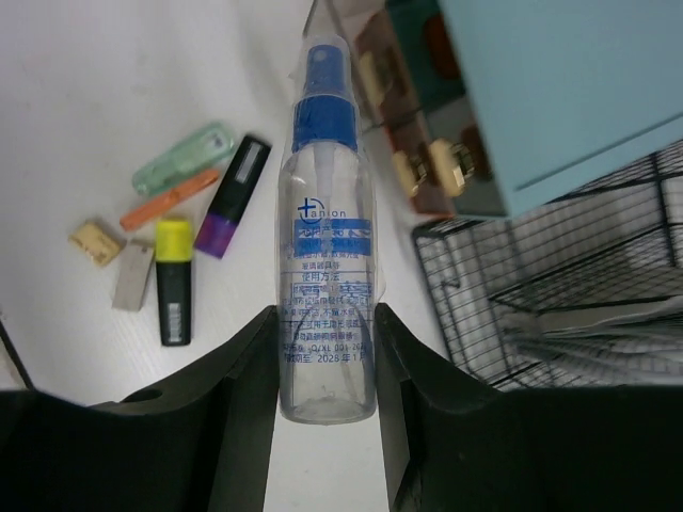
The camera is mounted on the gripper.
If the arms must not cross, with one working from the image's left and the other from its right, which object goes to the right arm, the purple cap at (217, 232) or the blue cap at (326, 109)? -> The blue cap.
If objects are stored in an array ordered by image column, with index 0 at the left, which gets index 0: the blue cap at (326, 109) or the purple cap at (217, 232)? -> The purple cap.
With one ping from a sonar on the camera, would it pick up the echo off the blue cap at (326, 109) after the one off the purple cap at (217, 232)? -> No.
If they were exactly equal in size, which would fill more of the frame: the purple cap at (217, 232) or the blue cap at (326, 109)? -> The blue cap.
